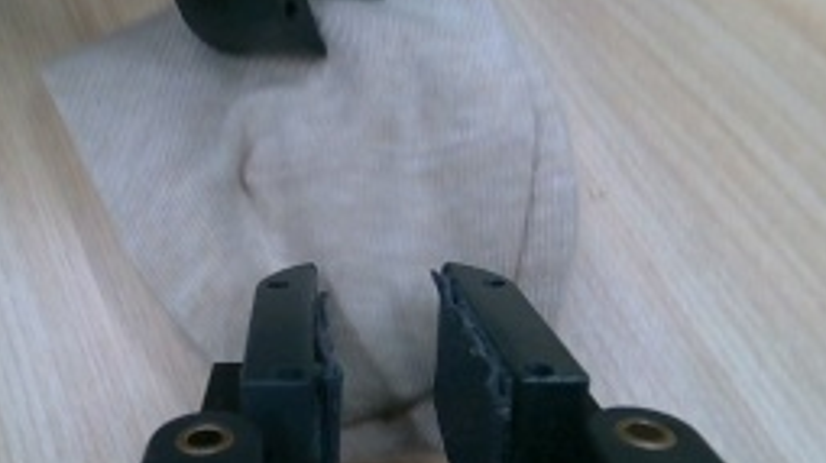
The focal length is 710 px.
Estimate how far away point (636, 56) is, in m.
0.14
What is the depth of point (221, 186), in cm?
10.7
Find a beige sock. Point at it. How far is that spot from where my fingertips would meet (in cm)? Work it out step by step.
Where the fingertips would meet: pixel (375, 315), depth ≈ 11.2 cm
Beige sock: pixel (370, 160), depth ≈ 10.0 cm
Forward = object depth − fingertip depth = 10.0 − 11.2 = -1.2 cm
Right of the fingertips ≈ -0.2 cm
Down from the fingertips ≈ -2.3 cm
Straight-line distance = √(forward² + right² + down²) = √((-1.2)² + (-0.2)² + (-2.3)²) = 2.6 cm
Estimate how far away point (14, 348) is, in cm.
12.7
